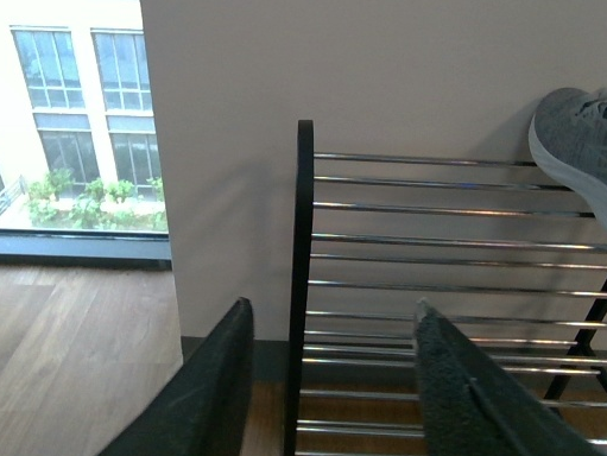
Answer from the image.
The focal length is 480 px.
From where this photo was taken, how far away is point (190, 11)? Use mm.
Maybe 503mm.
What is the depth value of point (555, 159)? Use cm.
Approximately 49.9cm.
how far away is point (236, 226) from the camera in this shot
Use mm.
Close to 666mm.
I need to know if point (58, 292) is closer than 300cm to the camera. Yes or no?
yes
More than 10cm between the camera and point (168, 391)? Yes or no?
no
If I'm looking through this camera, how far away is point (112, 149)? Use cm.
115.0cm or so.
